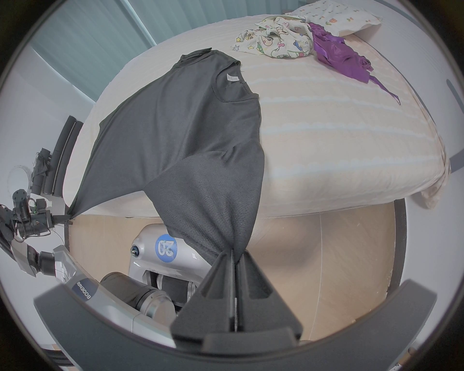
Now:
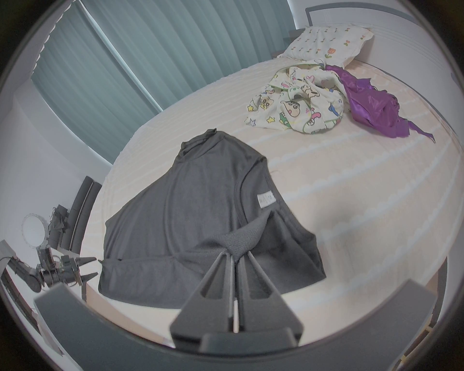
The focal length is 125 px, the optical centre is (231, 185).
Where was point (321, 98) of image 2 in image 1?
[288, 36]
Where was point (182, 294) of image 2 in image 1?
[160, 139]
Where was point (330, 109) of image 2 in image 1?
[294, 44]
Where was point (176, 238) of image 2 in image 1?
[163, 109]
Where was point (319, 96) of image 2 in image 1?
[288, 35]
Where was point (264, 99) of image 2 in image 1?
[249, 33]
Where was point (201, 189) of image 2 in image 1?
[188, 81]
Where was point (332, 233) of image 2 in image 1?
[272, 98]
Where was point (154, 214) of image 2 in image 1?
[147, 103]
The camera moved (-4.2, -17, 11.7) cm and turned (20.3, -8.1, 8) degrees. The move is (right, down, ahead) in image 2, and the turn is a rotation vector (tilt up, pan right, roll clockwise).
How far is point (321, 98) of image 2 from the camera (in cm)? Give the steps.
In image 1: (288, 36)
Lens distortion: too large to triangulate
Estimated depth ≈ 19.2 cm
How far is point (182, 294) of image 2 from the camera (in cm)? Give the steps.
In image 1: (160, 139)
Lens distortion: too large to triangulate
Estimated depth ≈ 16.1 cm
